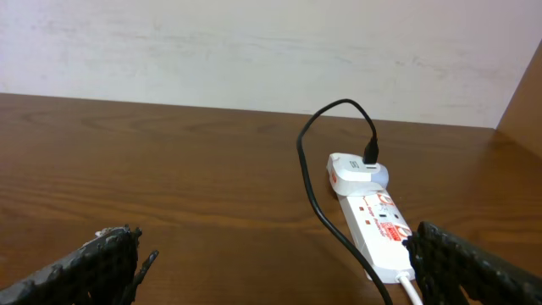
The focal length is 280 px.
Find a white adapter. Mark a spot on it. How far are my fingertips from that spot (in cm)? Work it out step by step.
Where the fingertips would meet: pixel (267, 252), depth ~ 9.5 cm
White adapter: pixel (378, 228), depth ~ 30.7 cm
Ahead = object depth - fingertip depth = 30.7 - 9.5 = 21.2 cm
Right of the fingertips ~ 12.4 cm
Down from the fingertips ~ 5.2 cm
Straight-line distance = sqrt(ahead**2 + right**2 + down**2) = sqrt(21.2**2 + 12.4**2 + 5.2**2) = 25.1 cm
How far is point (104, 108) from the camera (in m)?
0.585
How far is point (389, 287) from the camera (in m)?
0.264
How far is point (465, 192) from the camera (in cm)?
41.0
